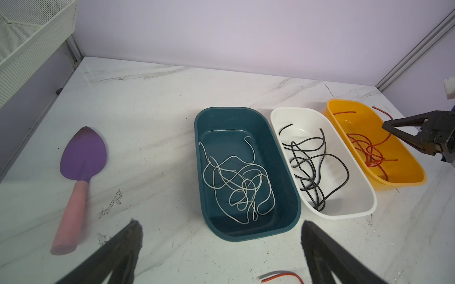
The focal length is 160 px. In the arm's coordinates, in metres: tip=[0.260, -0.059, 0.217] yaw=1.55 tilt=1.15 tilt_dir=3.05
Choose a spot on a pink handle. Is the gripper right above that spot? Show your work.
Pink handle: at (67, 236)
Going straight down, the gripper lands at: (200, 261)
Error right in the picture ≈ -0.179 m
Error up in the picture ≈ 0.023 m
Picture right, in the arm's axes = (cos(yaw), sin(yaw)) = (cos(1.55), sin(1.55)) = (0.021, 1.000)
Picture up, in the arm's axes = (-sin(yaw), cos(yaw)) = (-1.000, 0.021)
Move = error right × picture right + error up × picture up = -0.179 × (0.021, 1.000) + 0.023 × (-1.000, 0.021) = (-0.027, -0.179) m
New position = tip + move = (0.260, -0.059) + (-0.027, -0.179) = (0.233, -0.238) m
Distance to move = √((-0.027)² + (-0.179)²) = 0.181 m
Lined up (within 0.02 m)? 0.181 ≥ 0.02, so no
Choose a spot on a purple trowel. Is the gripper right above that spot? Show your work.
Purple trowel: at (83, 162)
Going straight down, the gripper lands at: (200, 261)
Error right in the picture ≈ -0.227 m
Error up in the picture ≈ 0.138 m
Picture right, in the arm's axes = (cos(yaw), sin(yaw)) = (cos(1.55), sin(1.55)) = (0.021, 1.000)
Picture up, in the arm's axes = (-sin(yaw), cos(yaw)) = (-1.000, 0.021)
Move = error right × picture right + error up × picture up = -0.227 × (0.021, 1.000) + 0.138 × (-1.000, 0.021) = (-0.143, -0.224) m
New position = tip + move = (0.260, -0.059) + (-0.143, -0.224) = (0.117, -0.283) m
Distance to move = √((-0.143)² + (-0.224)²) = 0.266 m
Lined up (within 0.02 m)? 0.266 ≥ 0.02, so no
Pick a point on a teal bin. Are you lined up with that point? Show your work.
Teal bin: at (223, 125)
Going straight down, the gripper lands at: (200, 261)
Error right in the picture ≈ 0.034 m
Error up in the picture ≈ 0.250 m
Picture right, in the arm's axes = (cos(yaw), sin(yaw)) = (cos(1.55), sin(1.55)) = (0.021, 1.000)
Picture up, in the arm's axes = (-sin(yaw), cos(yaw)) = (-1.000, 0.021)
Move = error right × picture right + error up × picture up = 0.034 × (0.021, 1.000) + 0.250 × (-1.000, 0.021) = (-0.249, 0.039) m
New position = tip + move = (0.260, -0.059) + (-0.249, 0.039) = (0.011, -0.020) m
Distance to move = √((-0.249)² + 0.039²) = 0.252 m
Lined up (within 0.02 m)? 0.252 ≥ 0.02, so no
